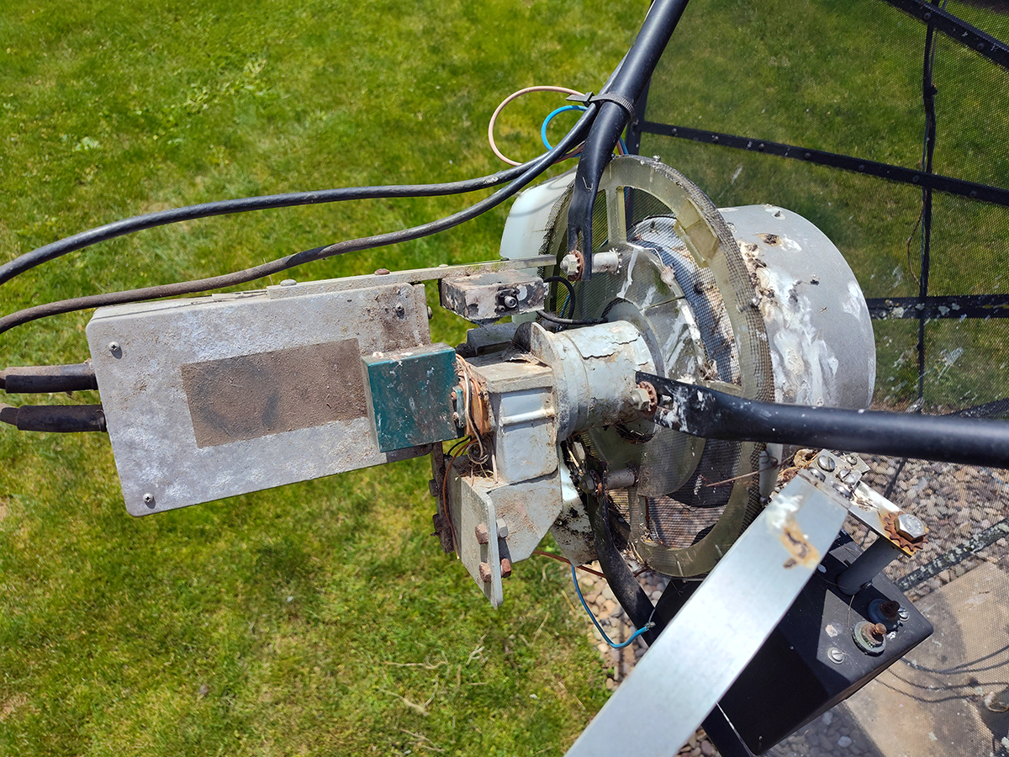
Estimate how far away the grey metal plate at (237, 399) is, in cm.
31.8
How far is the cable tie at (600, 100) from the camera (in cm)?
38.9
